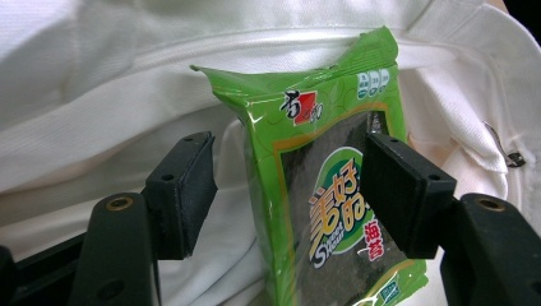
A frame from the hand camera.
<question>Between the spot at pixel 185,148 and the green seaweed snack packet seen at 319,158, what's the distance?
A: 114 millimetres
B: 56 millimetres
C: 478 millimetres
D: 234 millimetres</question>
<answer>B</answer>
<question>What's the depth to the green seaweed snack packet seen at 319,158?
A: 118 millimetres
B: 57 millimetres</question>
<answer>A</answer>
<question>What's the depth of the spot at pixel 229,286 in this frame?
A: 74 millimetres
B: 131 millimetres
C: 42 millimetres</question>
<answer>B</answer>
